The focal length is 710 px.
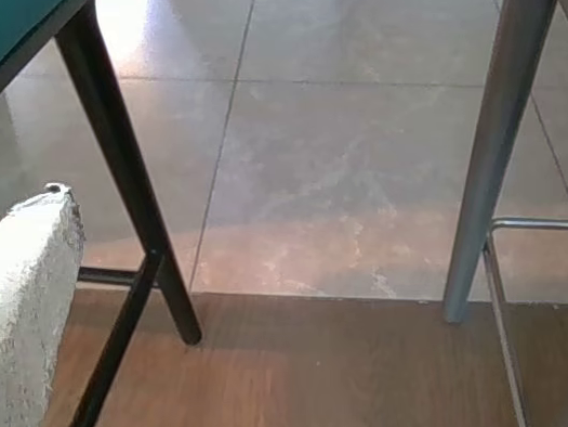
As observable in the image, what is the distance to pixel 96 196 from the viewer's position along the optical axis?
1156mm

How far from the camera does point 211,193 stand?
1.166 meters

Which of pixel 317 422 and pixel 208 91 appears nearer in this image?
pixel 317 422

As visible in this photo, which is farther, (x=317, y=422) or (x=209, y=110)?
(x=209, y=110)

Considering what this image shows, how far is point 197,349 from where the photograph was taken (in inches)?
36.58

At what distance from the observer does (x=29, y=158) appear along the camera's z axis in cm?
122.7

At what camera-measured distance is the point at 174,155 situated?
124.3cm

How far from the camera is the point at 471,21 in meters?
1.619

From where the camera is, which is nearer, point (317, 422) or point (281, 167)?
point (317, 422)

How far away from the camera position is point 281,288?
39.61 inches

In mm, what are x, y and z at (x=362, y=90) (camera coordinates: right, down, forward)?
(157, -243, 1401)

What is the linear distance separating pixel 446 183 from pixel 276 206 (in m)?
0.289

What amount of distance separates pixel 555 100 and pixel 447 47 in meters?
0.283

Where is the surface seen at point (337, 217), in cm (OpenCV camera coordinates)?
(8.5, 0.6, 111.5)

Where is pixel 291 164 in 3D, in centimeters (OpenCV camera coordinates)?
(1.4, -8.5, 122.4)

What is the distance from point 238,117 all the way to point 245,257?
0.372 metres

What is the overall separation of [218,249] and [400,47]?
72.1 centimetres

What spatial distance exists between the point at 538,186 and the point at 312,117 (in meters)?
0.427

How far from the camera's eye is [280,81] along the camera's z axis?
1.432 metres

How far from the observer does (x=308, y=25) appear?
161.4 cm

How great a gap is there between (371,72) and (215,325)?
2.372 ft
